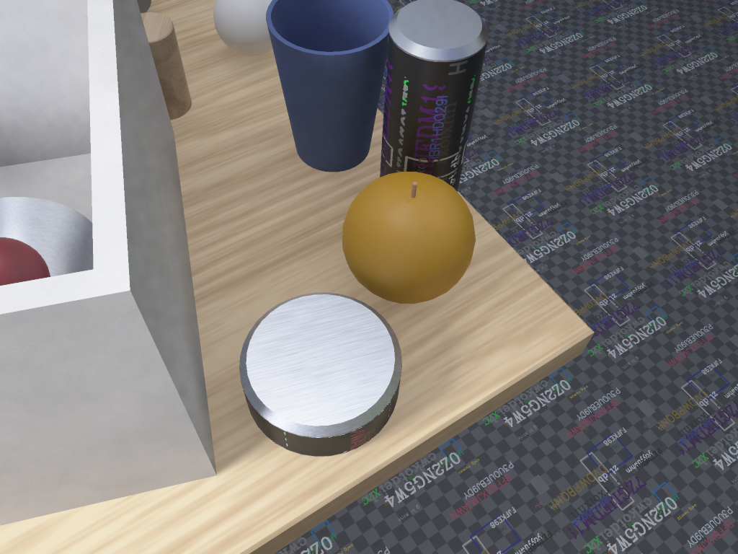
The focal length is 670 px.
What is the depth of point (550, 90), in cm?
169.3
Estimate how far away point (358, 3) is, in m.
0.43
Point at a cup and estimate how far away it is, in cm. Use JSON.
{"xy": [331, 80], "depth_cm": 39.7}
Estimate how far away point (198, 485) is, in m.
0.34
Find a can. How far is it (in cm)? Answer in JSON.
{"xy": [321, 374], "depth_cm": 34.3}
